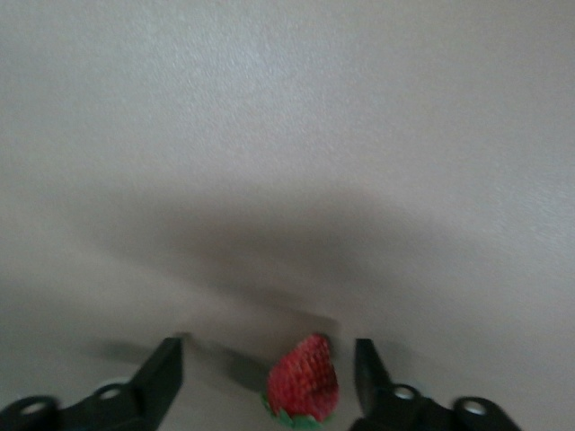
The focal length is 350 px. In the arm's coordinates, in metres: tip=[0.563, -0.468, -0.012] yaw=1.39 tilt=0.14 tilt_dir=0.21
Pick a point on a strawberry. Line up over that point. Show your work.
Strawberry: pixel (302, 399)
Going straight down, the gripper lands at: (268, 350)
Gap right in the image ≈ 0.013 m
Gap up in the image ≈ 0.000 m
Image right, in the arm's axes = (cos(yaw), sin(yaw)) = (cos(1.39), sin(1.39)) = (0.180, 0.984)
Image up, in the arm's axes = (-sin(yaw), cos(yaw)) = (-0.984, 0.180)
Move = gap right * image right + gap up * image up = 0.013 * (0.180, 0.984) + 0.000 * (-0.984, 0.180) = (0.002, 0.013) m
Goal = tip + move = (0.563, -0.468) + (0.002, 0.013) = (0.565, -0.455) m
Distance to move = sqrt(0.002^2 + 0.013^2) = 0.013 m
Lined up before the move (within 0.02 m)? 0.013 < 0.02, so yes
